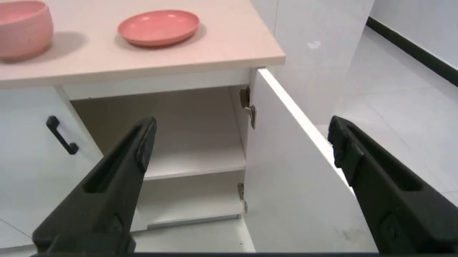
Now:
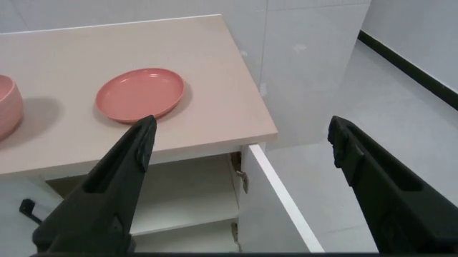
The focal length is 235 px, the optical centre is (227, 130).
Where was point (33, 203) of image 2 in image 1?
[58, 122]
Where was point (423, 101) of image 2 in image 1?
[438, 89]
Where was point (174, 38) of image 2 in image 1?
out of view
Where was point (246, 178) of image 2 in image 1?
[254, 110]
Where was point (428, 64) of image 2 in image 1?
[445, 53]
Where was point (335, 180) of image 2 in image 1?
hidden
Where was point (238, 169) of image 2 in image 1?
[247, 105]
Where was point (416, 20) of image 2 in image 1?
[434, 8]
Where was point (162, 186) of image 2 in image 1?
[173, 140]
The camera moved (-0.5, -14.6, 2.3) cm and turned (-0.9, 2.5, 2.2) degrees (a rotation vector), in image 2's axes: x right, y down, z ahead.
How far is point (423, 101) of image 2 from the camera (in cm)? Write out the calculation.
Match in image 1: (438, 89)
Lens distortion: small
Without the rotation = (438, 89) rotated by (0.9, -2.5, -2.2) degrees = (419, 79)
Parallax in y = 79 - 101 = -22 px
Pixels from centre = 79 - 130 = -51 px
Depth = (focal length × move down - pixels from centre × move ahead) / parallax = (235 × (-14.6) - (-51) × 2.3) / (-22) = (-3431 - (-117.3)) / (-22) = -3313.7 / (-22) = 150.6 cm
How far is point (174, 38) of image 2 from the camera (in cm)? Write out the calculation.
Match in image 1: out of view, so can't triangulate
Depth by eye ≈ 63.9 cm
